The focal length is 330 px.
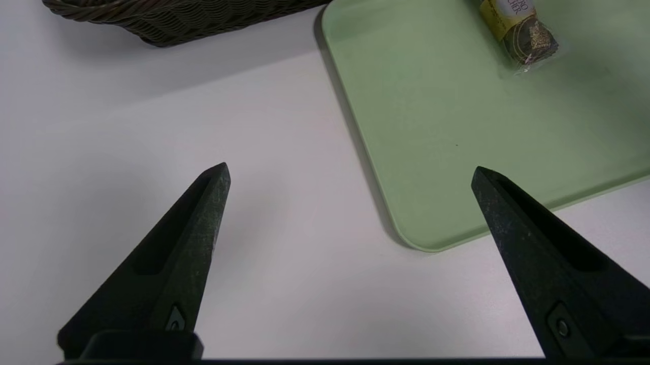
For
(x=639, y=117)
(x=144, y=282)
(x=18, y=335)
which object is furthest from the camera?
(x=639, y=117)

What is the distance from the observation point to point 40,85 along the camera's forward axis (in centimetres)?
31.8

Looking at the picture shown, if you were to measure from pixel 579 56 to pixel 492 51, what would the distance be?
92mm

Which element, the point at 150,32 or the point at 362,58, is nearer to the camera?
the point at 150,32

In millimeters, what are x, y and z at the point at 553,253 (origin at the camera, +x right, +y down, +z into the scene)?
(57, 17, 80)

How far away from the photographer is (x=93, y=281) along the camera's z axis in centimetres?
28.3

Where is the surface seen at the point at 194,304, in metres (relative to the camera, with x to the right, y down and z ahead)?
(-0.033, 0.031, 0.083)

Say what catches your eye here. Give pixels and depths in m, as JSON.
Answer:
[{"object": "white desk", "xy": [153, 127], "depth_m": 0.312}]

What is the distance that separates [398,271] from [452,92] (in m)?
0.183

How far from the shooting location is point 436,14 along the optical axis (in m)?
0.342

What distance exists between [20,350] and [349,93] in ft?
1.188

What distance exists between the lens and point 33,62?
1.058 feet

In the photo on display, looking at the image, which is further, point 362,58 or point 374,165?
point 362,58

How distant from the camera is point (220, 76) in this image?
0.325m

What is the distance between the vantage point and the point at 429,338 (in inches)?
11.08

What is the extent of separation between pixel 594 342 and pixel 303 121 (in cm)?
27.8

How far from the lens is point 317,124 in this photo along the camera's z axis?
317mm

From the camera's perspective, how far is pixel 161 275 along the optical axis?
69 millimetres
